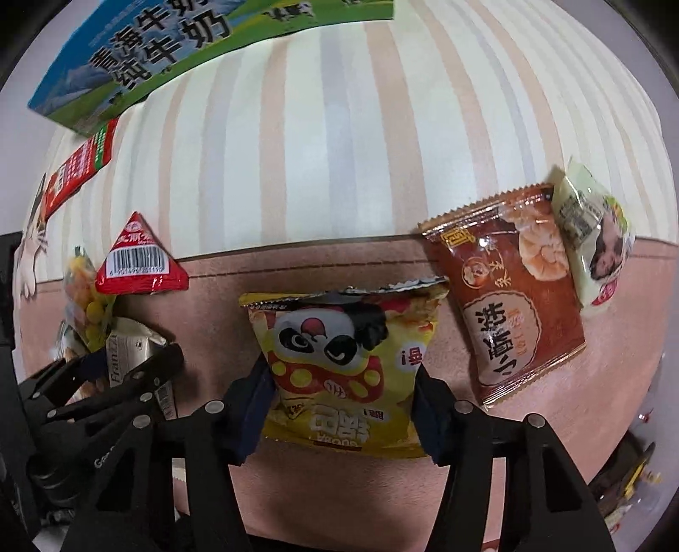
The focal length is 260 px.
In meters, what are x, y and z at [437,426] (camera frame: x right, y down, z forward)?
(0.031, 0.044, 0.070)

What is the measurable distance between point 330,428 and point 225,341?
0.078 meters

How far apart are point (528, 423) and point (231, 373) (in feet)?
0.481

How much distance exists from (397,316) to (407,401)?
0.035 meters

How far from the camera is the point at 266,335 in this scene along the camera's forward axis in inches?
3.66

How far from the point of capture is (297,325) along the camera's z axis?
0.090 metres

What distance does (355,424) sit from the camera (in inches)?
3.84

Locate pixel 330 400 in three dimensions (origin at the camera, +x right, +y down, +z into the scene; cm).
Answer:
(-0.3, 4.4, 9.6)

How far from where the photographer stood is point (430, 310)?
0.082 metres

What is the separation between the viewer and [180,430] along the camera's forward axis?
6.2 centimetres

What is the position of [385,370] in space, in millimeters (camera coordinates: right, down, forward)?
(16, 29, 89)

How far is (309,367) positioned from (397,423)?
4.3cm

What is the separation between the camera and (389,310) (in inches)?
3.29

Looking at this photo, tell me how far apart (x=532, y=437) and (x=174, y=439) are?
0.109m

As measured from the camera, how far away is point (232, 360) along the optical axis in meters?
0.138

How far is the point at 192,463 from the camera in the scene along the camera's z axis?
4.7cm

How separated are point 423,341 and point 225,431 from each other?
0.071m

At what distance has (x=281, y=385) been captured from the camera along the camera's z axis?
9.8 cm
